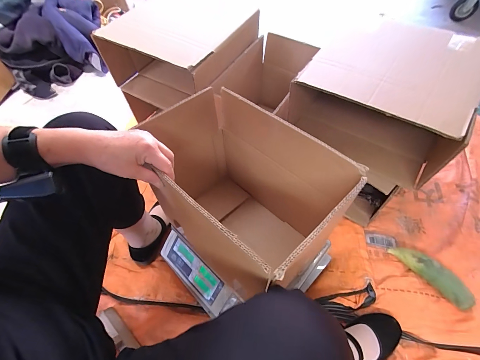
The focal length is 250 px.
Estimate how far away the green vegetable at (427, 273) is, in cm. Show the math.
Edge pixels: (394, 247), (471, 309)
Physical span ≈ 24.2 cm
Span in the image = √((471 - 394)² + (309 - 247)²) = 99 px
Depth = focal length × physical span / span in the image = 250 × 24.2 / 99 = 61.1 cm
